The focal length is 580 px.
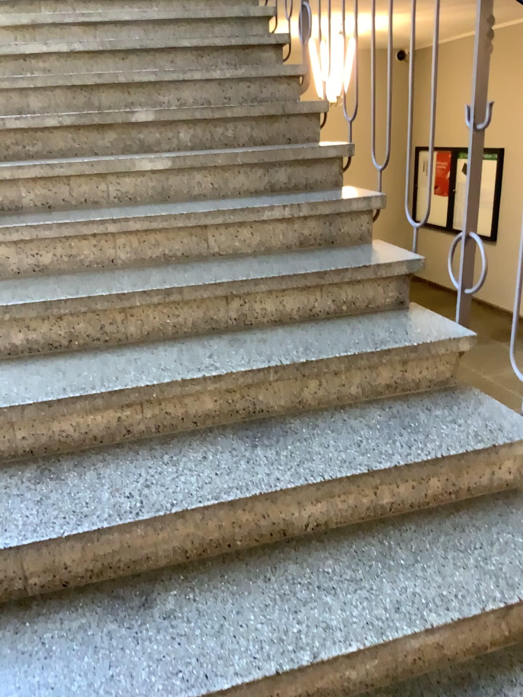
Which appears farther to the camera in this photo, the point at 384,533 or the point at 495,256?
the point at 495,256

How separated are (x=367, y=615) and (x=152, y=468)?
58 centimetres

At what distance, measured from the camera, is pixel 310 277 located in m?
1.79

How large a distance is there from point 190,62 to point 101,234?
1187mm

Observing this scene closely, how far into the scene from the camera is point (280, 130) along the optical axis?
2.47 m

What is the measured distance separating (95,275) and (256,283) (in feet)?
1.74

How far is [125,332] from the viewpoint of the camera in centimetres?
172

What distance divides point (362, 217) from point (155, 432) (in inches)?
43.7

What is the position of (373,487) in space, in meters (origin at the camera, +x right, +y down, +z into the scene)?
(0.27, 0.35, 1.38)

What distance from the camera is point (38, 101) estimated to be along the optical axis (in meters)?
2.49

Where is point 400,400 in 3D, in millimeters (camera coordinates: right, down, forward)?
(396, 168, 1650)

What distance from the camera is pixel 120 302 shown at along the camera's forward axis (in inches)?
66.7

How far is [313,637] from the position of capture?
110 centimetres

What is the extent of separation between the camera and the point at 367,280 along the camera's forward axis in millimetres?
1842

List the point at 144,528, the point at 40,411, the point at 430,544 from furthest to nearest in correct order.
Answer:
the point at 40,411 > the point at 430,544 > the point at 144,528

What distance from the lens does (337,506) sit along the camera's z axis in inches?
54.0

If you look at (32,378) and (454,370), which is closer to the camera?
(32,378)

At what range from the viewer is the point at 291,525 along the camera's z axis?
137 cm

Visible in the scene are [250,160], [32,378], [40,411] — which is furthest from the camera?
[250,160]

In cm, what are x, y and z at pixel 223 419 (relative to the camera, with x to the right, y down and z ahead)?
(-10, 21, 156)

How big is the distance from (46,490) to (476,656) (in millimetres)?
998

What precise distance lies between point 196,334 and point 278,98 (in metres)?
1.28

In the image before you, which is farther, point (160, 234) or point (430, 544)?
point (160, 234)
